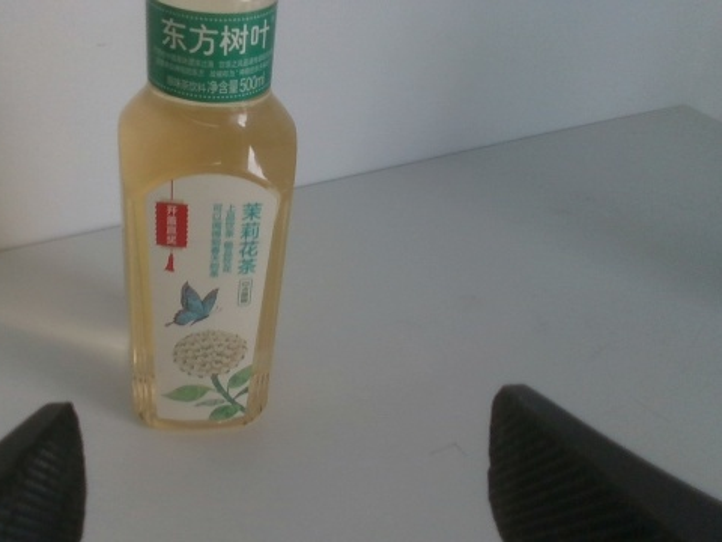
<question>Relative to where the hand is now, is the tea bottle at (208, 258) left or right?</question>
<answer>left</answer>
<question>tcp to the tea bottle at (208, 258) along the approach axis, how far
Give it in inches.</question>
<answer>4.5</answer>
